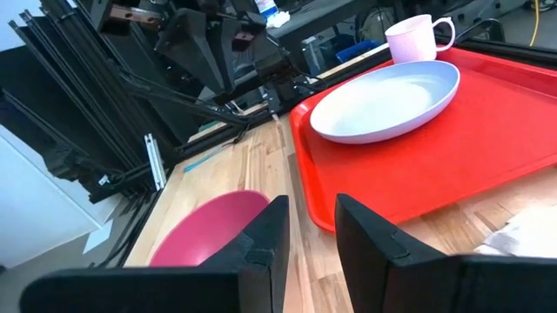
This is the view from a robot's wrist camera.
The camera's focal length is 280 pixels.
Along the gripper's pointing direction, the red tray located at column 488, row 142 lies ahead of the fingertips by 22.9 centimetres.
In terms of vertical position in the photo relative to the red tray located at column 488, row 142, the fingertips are further down.
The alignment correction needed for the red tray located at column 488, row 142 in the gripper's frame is 23.6 centimetres right and 4.7 centimetres down.
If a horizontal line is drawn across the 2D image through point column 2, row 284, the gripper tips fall above it.
